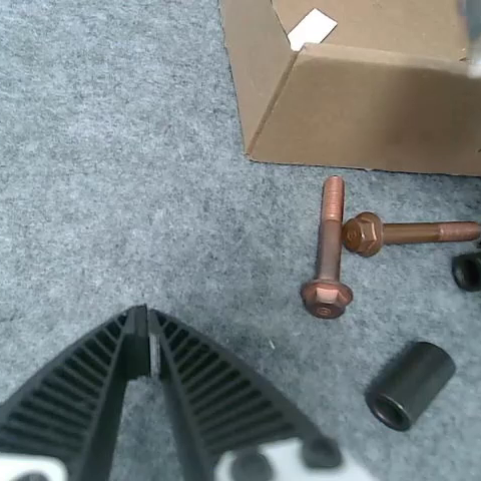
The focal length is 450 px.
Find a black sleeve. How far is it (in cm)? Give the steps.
Pixel: (410, 385)
Edges: (379, 419), (439, 346)
Size in pixels = √((439 − 379)² + (419 − 346)²) = 94 px
Physical size ≈ 3.8 cm
Distance = focal length × physical size ÷ size in pixels = 450 × 3.8 ÷ 94 = 18.2 cm
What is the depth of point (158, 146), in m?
0.225
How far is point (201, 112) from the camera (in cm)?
24.1
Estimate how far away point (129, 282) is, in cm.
18.9
